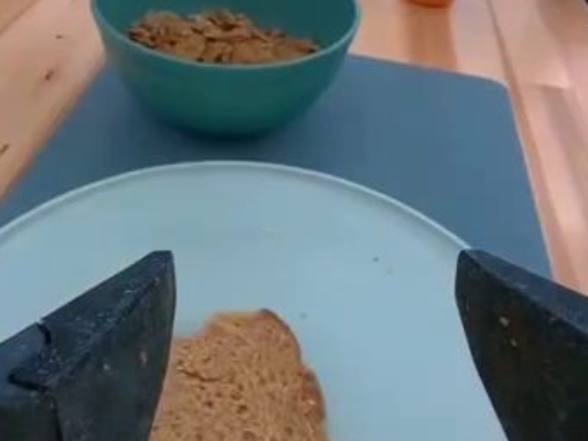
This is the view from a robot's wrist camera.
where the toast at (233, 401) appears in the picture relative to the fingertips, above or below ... below
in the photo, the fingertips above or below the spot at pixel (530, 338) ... above
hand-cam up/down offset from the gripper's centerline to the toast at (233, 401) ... down by 3.4 inches
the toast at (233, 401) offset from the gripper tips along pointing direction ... 2.6 inches
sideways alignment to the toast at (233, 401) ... left by 0.9 inches
